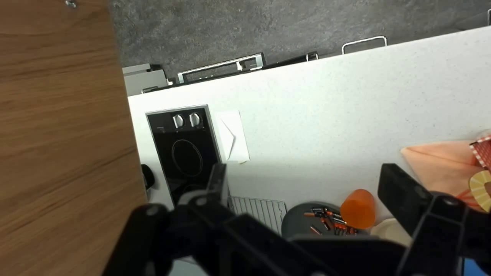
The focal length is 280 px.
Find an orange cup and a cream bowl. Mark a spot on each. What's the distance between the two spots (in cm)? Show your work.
Orange cup: at (358, 208), depth ≈ 66.8 cm
Cream bowl: at (391, 230), depth ≈ 72.5 cm
Gap in the image plane ≈ 12.8 cm
Depth gap = 72.5 - 66.8 = 5.7 cm
Straight-line distance = sqrt(gap in the image plane^2 + depth gap^2) = sqrt(12.8^2 + 5.7^2) = 14.0 cm
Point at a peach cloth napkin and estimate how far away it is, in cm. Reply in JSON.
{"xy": [445, 161], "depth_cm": 59.4}
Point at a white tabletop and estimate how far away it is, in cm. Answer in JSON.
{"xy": [326, 115], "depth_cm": 71.1}
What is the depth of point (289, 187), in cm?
84.4
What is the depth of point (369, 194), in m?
0.71
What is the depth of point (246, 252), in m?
0.08
